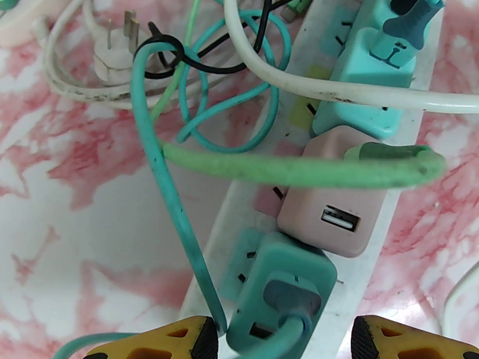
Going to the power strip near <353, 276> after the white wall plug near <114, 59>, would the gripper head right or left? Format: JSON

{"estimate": "right"}

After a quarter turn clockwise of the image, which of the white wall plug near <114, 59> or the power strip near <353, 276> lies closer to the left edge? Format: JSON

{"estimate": "the power strip"}

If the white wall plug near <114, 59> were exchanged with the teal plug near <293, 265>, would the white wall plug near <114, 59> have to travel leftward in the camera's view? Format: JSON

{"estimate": "no"}

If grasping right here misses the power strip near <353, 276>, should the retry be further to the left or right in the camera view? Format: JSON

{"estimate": "right"}

